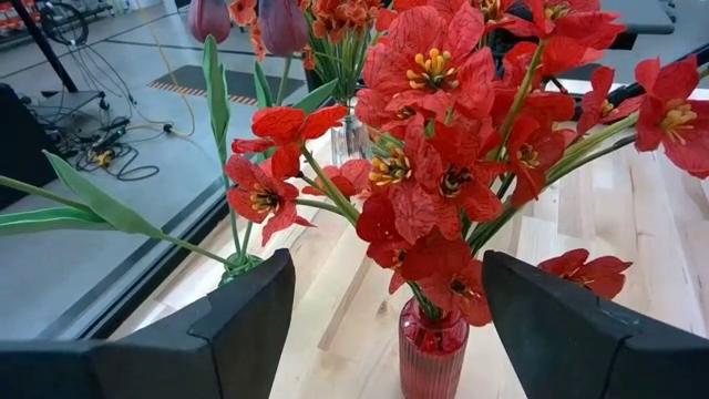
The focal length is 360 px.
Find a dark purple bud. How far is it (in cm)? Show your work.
Position in the image: (284, 23)
Endpoints: (262, 29), (307, 24)
Size in pixels = √((307 − 262)² + (29 − 24)²) = 45 px
Real size ≈ 3.3 cm
Distance = focal length × real size ÷ size in pixels = 360 × 3.3 ÷ 45 = 26.4 cm
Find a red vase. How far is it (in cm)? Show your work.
Position in the image: (432, 338)
Endpoints: (400, 348), (464, 348)
Size in pixels = 464 − 400 = 64 px
Real size ≈ 4.8 cm
Distance = focal length × real size ÷ size in pixels = 360 × 4.8 ÷ 64 = 27.0 cm
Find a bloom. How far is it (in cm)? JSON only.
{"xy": [261, 195], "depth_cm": 12.0}
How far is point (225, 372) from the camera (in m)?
0.063
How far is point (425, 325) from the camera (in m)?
0.249
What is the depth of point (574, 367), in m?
0.068
